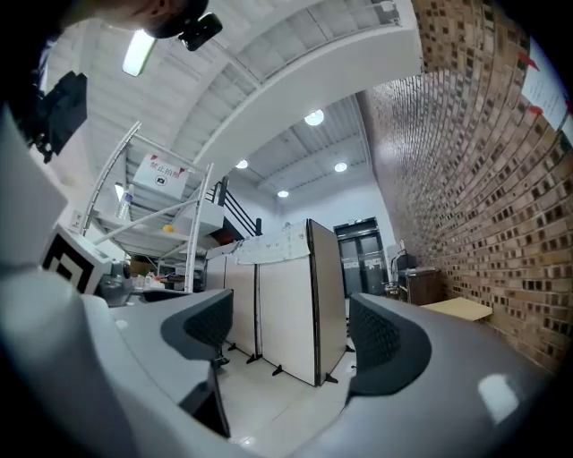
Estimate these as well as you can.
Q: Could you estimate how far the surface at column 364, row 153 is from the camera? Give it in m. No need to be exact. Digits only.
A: 5.08
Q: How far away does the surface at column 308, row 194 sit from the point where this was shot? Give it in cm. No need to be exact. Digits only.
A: 701
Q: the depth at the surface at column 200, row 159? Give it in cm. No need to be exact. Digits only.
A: 138
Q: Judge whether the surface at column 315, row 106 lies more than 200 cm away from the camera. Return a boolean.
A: false
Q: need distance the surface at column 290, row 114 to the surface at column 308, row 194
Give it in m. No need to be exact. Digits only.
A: 6.15
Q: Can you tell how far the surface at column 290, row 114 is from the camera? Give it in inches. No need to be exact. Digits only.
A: 39
